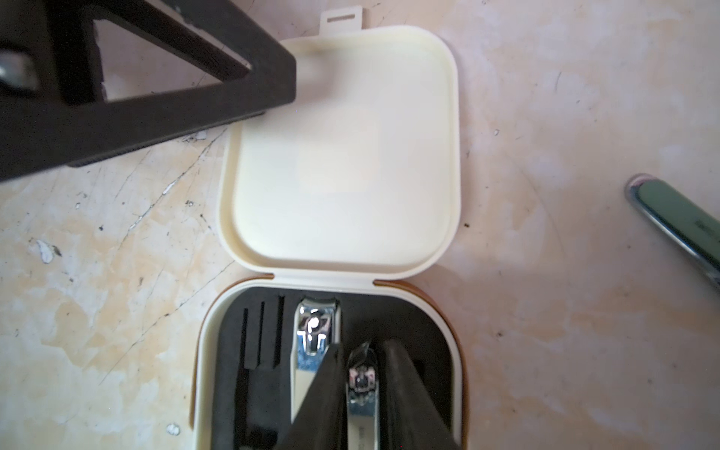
The picture puts the point at (517, 368) at a depth of 10.5 centimeters.
The straight-line distance between the point at (627, 238) and the point at (253, 363) is 16.4 centimeters.
In camera coordinates, the point at (286, 346) has a depth of 10.6 centimeters.
From the lens, the point at (253, 363) is about 10.9 centimeters away.
Judging by eye, the point at (162, 301) is 13.4 centimeters from the camera.
